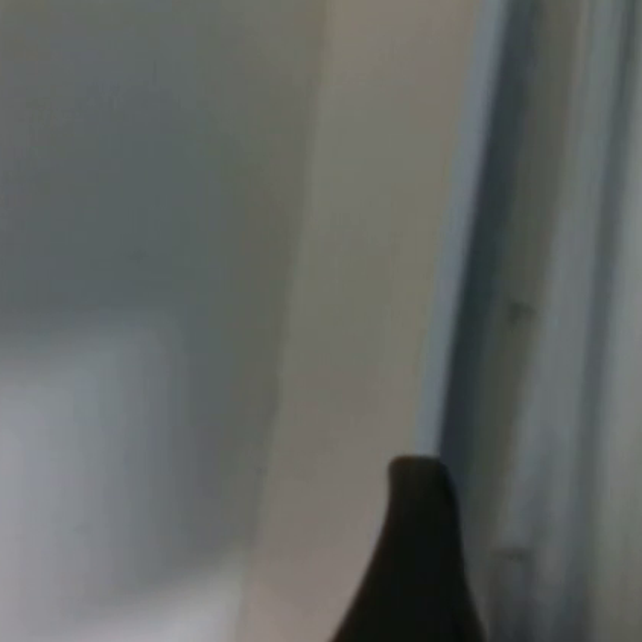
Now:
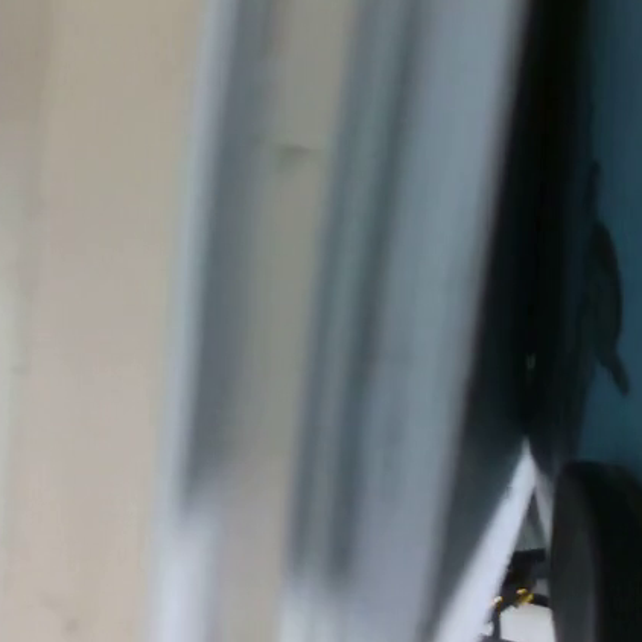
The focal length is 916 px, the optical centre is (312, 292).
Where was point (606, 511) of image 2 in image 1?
on the gripper
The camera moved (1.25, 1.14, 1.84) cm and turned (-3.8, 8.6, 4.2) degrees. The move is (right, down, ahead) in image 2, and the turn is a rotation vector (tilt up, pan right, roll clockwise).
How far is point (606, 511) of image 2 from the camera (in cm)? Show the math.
Match in image 1: it moves with the camera, so can't triangulate
Estimated depth ≈ 9.4 cm
